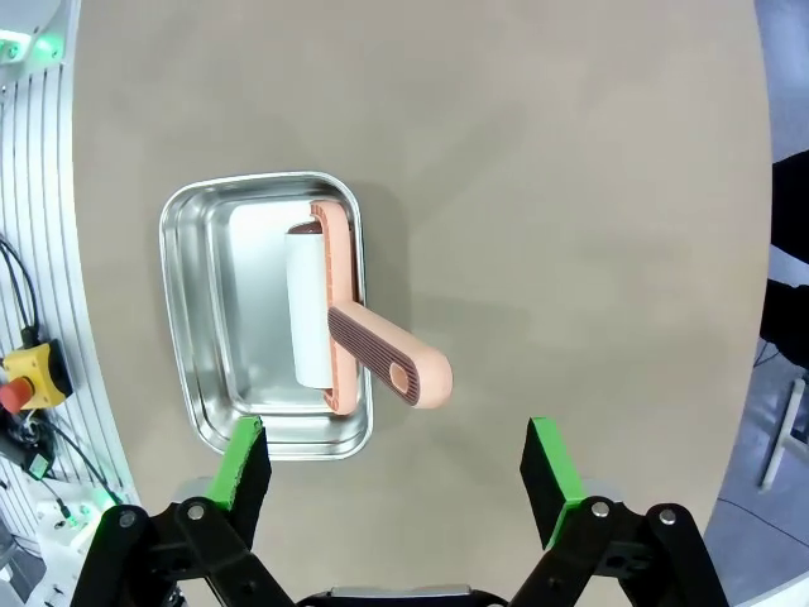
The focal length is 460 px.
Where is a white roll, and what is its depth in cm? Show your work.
Position in the image: (305, 247)
Endpoints: (304, 234), (312, 387)
Span in pixels = √((312 - 304)² + (387 - 234)²) = 153 px
Real span ≈ 9.8 cm
Depth = focal length × real span / span in pixels = 460 × 9.8 / 153 = 29.5 cm
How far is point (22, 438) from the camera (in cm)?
48.5
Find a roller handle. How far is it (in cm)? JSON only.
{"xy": [411, 367], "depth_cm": 17.4}
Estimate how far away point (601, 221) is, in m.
0.308
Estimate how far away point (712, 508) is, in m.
0.381
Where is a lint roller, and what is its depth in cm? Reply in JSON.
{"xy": [338, 334], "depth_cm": 24.9}
